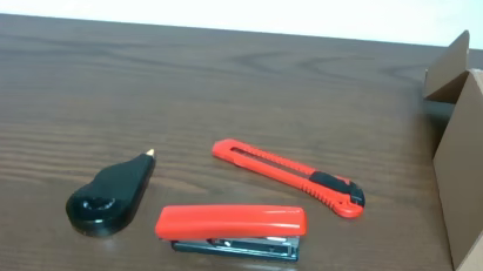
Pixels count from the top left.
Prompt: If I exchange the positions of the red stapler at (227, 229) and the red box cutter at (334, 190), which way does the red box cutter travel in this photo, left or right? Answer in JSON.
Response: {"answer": "left"}

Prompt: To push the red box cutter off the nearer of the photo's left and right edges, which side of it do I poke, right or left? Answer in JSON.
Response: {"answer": "left"}

